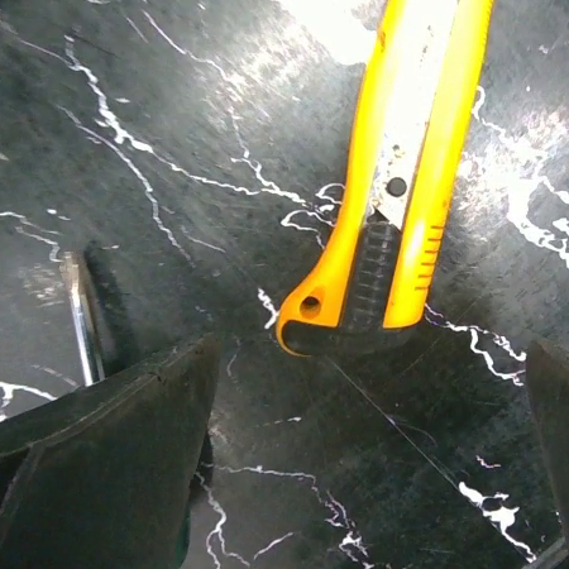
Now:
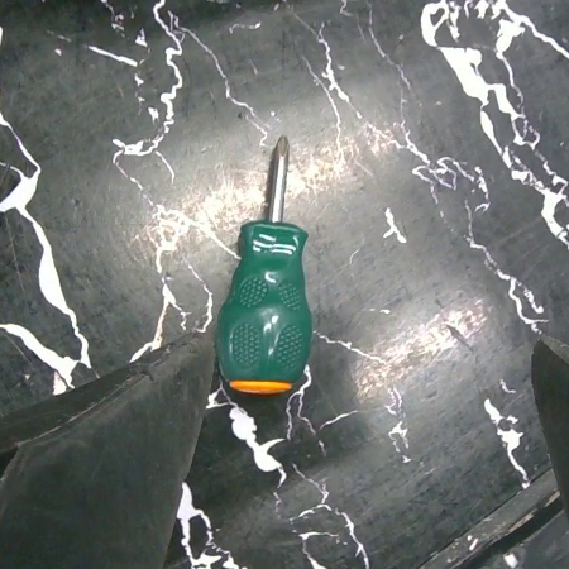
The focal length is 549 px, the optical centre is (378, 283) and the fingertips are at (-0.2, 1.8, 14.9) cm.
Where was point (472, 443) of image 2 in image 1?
[452, 532]
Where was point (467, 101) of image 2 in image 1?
[342, 76]
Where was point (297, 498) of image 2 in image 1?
out of view
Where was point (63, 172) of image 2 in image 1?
out of view
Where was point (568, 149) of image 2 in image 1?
[539, 94]
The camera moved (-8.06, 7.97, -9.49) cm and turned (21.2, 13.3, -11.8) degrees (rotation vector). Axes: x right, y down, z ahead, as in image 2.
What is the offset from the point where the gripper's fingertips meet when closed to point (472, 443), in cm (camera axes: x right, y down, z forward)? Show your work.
Match in image 1: (452, 532)
Lens distortion: small
Corrected for the turn = (452, 532) rotated by (-21.2, -13.3, 11.8) degrees = (231, 846)
Disparity in y = 846 - 443 = 403 px
Pixels from centre = 846 - 283 = 563 px
Depth = (focal length * move down - pixels from centre * move ahead) / disparity = (549 * 7.97 - 563 * (-9.49)) / 403 = (4375.53 - (-5342.87)) / 403 = 9718.4 / 403 = 24.1 cm
Right of the camera = (x - centre x) * depth / focal length = (472 - 378) * 24.1 / 549 = 4.1 cm
Down from the camera = (y - centre y) * depth / focal length = (443 - 283) * 24.1 / 549 = 7.0 cm
From the fingertips = (right, down, depth) - fingertips = (4.1, 7.0, 24.1) - (-0.2, 1.8, 14.9) = (4.3, 5.2, 9.2) cm
Between the fingers? no
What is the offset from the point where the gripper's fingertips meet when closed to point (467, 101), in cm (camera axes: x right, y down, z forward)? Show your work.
Match in image 1: (342, 76)
Lens distortion: small
Corrected for the turn = (342, 76) rotated by (-21.2, -13.3, 11.8) degrees = (238, 269)
Disparity in x = 238 - 467 = -229 px
Pixels from centre = 238 - 378 = -140 px
Depth = (focal length * move right - pixels from centre * move ahead) / disparity = (549 * (-8.06) - (-140) * (-9.49)) / (-229) = (-4424.94 - 1328.6) / (-229) = -5753.54 / (-229) = 25.1 cm
Right of the camera = (x - centre x) * depth / focal length = (467 - 378) * 25.1 / 549 = 4.1 cm
Down from the camera = (y - centre y) * depth / focal length = (101 - 283) * 25.1 / 549 = -8.3 cm
From the fingertips = (right, down, depth) - fingertips = (4.1, -8.3, 25.1) - (-0.2, 1.8, 14.9) = (4.3, -10.1, 10.2) cm
Between the fingers? no
